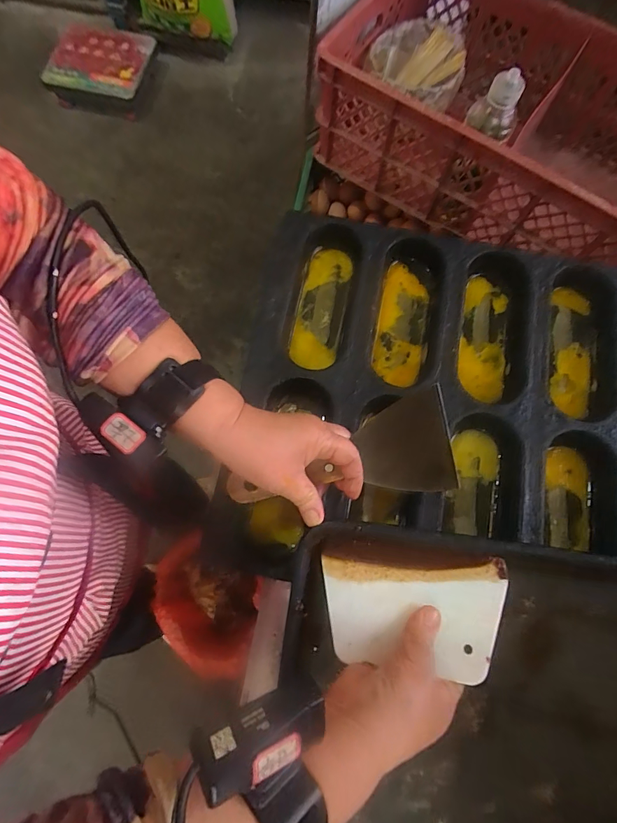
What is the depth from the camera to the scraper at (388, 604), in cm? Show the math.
Opposite edges: (327, 613), (502, 613)
Physical size across the line of sight ≈ 14.1 cm
Apparent size = 502 - 327 = 175 px
Focal length ≈ 410 px
Distance = focal length × physical size / apparent size = 410 × 14.1 / 175 = 33.0 cm
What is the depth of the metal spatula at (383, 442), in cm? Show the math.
Opposite edges: (226, 480), (449, 437)
Physical size across the line of sight ≈ 19.8 cm
Apparent size = √((449 - 226)² + (480 - 437)²) = 227 px
Distance = focal length × physical size / apparent size = 410 × 19.8 / 227 = 35.8 cm
